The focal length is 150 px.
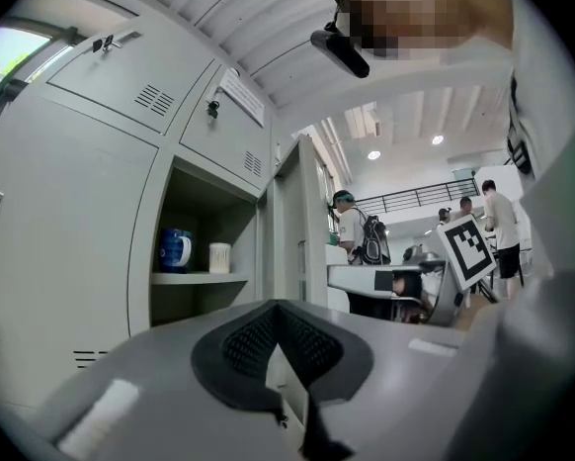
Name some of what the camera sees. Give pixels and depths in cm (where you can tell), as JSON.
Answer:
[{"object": "blue mug", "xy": [173, 249], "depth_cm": 25.6}, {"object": "white cup", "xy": [219, 257], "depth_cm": 34.6}, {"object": "door", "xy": [297, 215]}]

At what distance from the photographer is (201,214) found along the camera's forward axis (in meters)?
0.53

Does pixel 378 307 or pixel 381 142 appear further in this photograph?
pixel 381 142

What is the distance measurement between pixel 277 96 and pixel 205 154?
177.1 cm

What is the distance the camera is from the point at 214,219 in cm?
53.2

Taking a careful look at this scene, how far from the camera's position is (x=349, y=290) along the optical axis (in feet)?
0.48

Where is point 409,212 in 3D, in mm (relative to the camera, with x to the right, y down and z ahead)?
(4997, -728, 5162)

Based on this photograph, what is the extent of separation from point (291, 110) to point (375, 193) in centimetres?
604.5

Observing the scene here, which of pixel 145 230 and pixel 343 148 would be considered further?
pixel 343 148

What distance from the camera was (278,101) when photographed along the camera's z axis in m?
1.43

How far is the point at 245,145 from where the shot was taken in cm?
38.8

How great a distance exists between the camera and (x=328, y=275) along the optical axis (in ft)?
0.54

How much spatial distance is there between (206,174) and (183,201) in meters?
0.19

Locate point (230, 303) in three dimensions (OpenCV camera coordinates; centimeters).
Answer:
(-17.4, 22.7, 41.8)

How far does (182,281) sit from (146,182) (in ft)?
0.59

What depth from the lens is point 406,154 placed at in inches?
177.77

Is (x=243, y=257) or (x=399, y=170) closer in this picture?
(x=243, y=257)

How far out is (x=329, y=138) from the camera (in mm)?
4730
